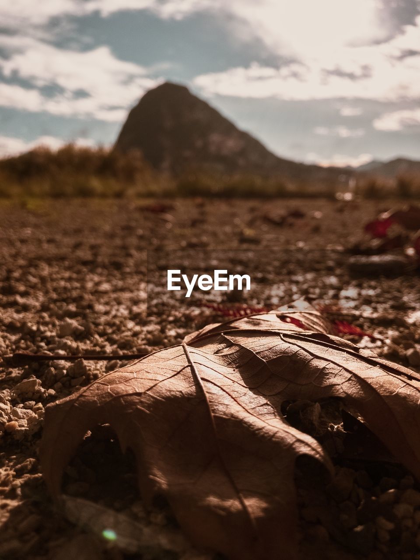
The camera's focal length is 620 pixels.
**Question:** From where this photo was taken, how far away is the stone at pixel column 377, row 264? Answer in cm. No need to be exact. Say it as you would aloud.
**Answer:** fifty-eight centimetres

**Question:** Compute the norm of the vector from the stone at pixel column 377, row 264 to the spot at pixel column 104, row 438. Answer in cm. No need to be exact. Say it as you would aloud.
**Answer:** thirty-six centimetres

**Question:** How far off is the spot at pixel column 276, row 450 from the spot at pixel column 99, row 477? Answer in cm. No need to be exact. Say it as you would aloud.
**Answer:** nine centimetres

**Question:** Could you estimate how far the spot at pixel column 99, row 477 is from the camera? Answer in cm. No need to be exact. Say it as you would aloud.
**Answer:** twenty-nine centimetres

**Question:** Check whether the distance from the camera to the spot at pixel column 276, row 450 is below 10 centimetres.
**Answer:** no

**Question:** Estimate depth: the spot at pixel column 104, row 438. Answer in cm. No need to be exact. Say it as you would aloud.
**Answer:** thirty centimetres

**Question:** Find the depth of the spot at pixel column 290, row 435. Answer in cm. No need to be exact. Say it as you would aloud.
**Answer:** twenty-seven centimetres

